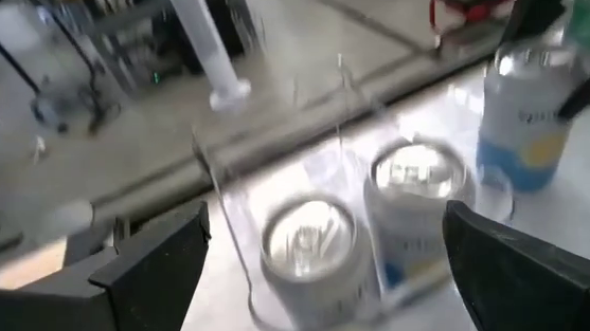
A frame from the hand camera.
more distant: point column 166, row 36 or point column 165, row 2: Point column 166, row 36.
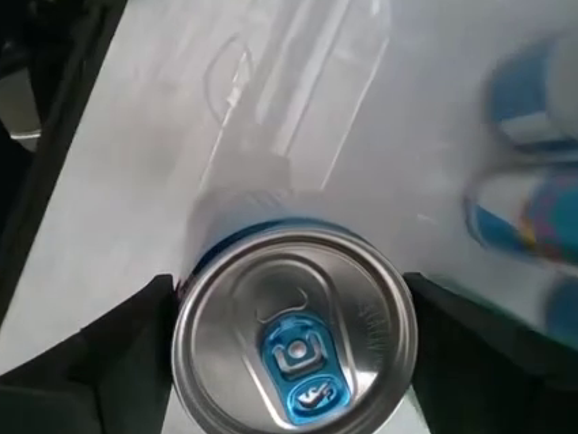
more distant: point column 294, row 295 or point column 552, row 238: Point column 552, row 238.
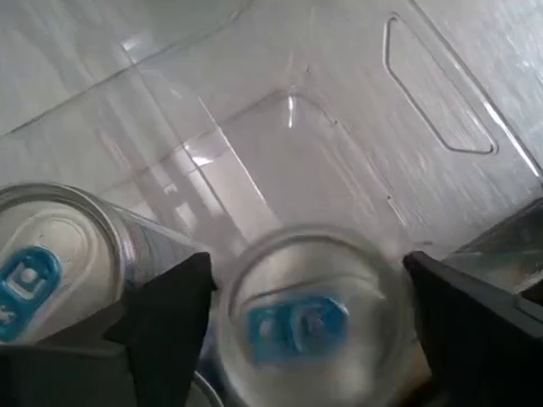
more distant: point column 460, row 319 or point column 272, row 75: Point column 272, row 75.
